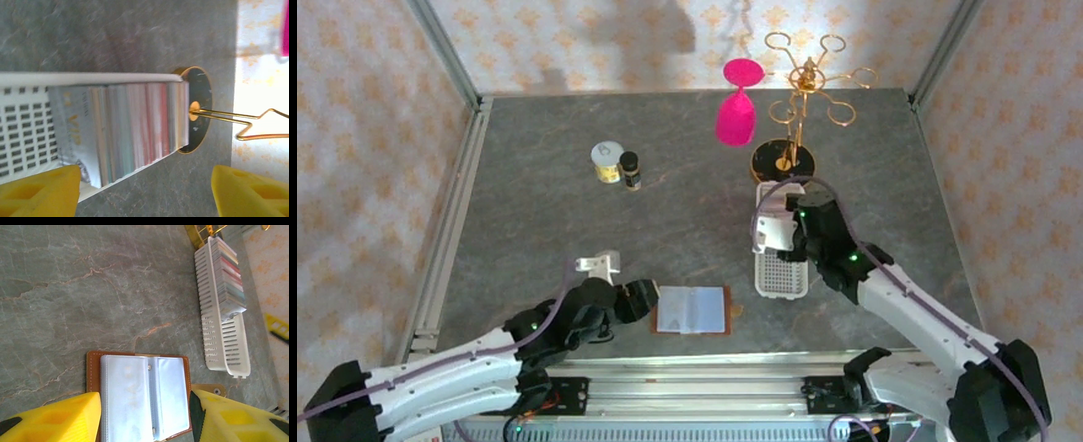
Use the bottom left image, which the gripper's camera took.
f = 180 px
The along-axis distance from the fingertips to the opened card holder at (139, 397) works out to 74 millimeters.
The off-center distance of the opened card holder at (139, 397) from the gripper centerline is 5 millimeters left.
